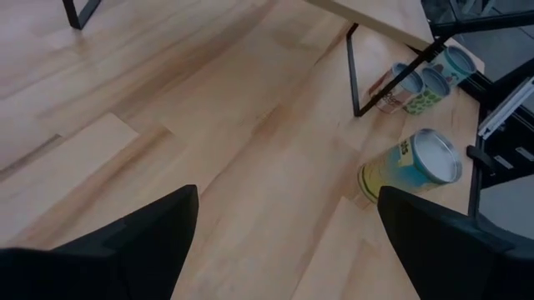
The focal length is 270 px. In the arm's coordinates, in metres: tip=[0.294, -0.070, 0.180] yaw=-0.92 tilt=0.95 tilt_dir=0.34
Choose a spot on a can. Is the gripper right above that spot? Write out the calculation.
Can: at (418, 166)
Where the gripper would land: (203, 264)
Offset right in the picture ≈ 0.199 m
Offset up in the picture ≈ 0.098 m
Picture right, in the arm's axes = (cos(yaw), sin(yaw)) = (cos(-0.92), sin(-0.92)) = (0.606, -0.796)
Picture up, in the arm's axes = (-sin(yaw), cos(yaw)) = (0.796, 0.606)
Move = offset right × picture right + offset up × picture up = 0.199 × (0.606, -0.796) + 0.098 × (0.796, 0.606) = (0.199, -0.099) m
New position = tip + move = (0.294, -0.070) + (0.199, -0.099) = (0.493, -0.169) m
Length of the move = √(0.199² + (-0.099)²) = 0.222 m
Lined up (within 0.02 m)? 0.222 ≥ 0.02, so no
